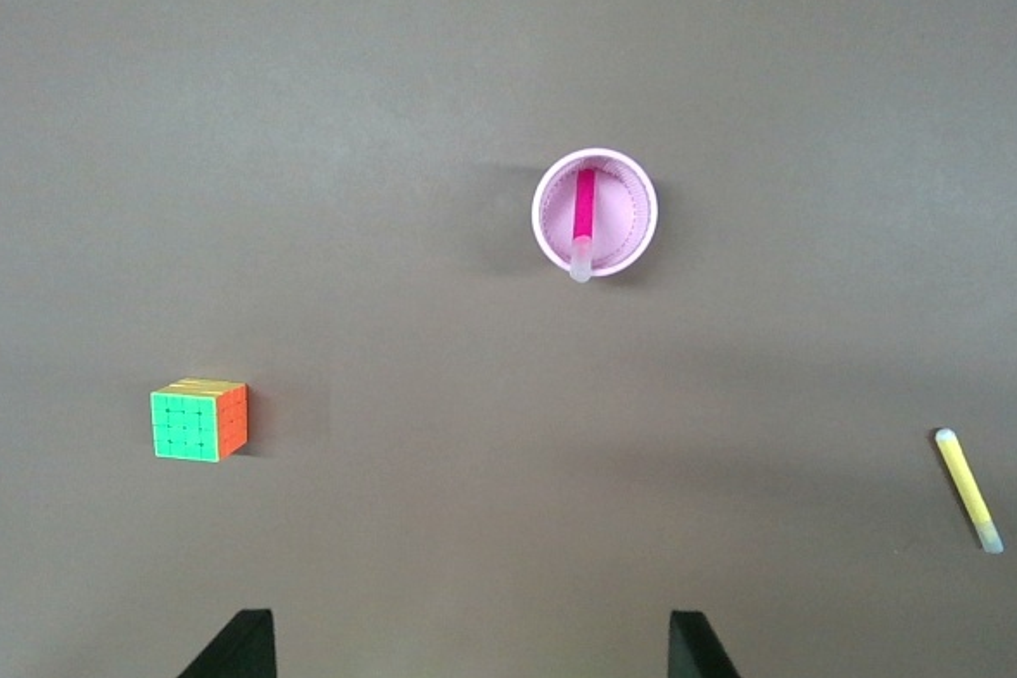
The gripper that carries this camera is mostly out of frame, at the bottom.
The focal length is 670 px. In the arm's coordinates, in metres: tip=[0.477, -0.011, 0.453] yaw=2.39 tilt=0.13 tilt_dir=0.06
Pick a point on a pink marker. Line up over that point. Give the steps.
Pink marker: pixel (584, 187)
Where the gripper would land: (547, 377)
Offset right in the picture ≈ 0.034 m
Offset up in the picture ≈ 0.161 m
Picture right, in the arm's axes = (cos(yaw), sin(yaw)) = (cos(2.39), sin(2.39)) = (-0.731, 0.683)
Picture up, in the arm's axes = (-sin(yaw), cos(yaw)) = (-0.683, -0.731)
Move = offset right × picture right + offset up × picture up = 0.034 × (-0.731, 0.683) + 0.161 × (-0.683, -0.731) = (-0.135, -0.094) m
Goal = tip + move = (0.477, -0.011) + (-0.135, -0.094) = (0.342, -0.105) m
Length of the move = √((-0.135)² + (-0.094)²) = 0.165 m
Lined up before moving (within 0.02 m)? 0.165 ≥ 0.02, so no
